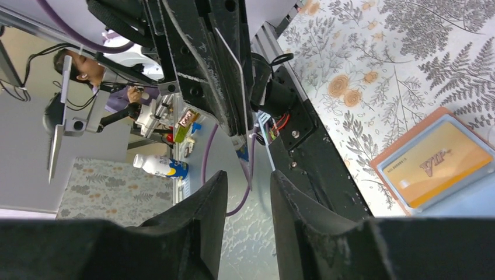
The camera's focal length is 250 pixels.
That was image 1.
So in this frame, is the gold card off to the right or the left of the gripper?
Right

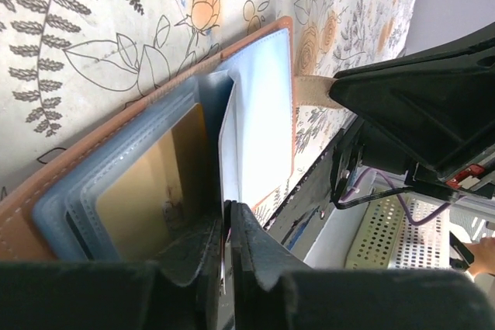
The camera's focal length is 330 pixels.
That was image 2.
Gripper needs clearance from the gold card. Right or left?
Right

